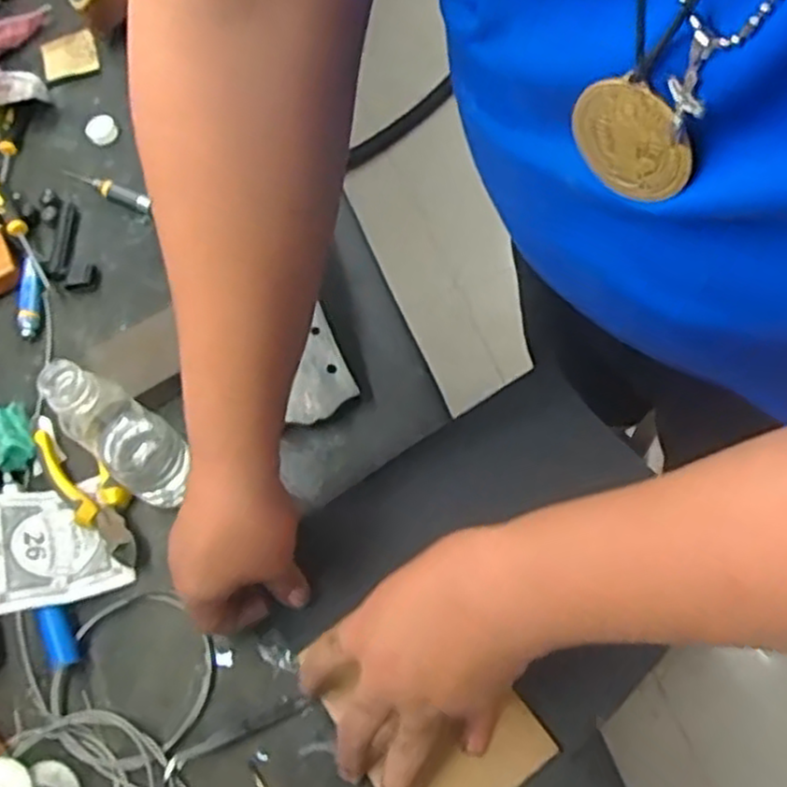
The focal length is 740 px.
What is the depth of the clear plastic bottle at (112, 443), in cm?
52.5
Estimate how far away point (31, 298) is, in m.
0.693
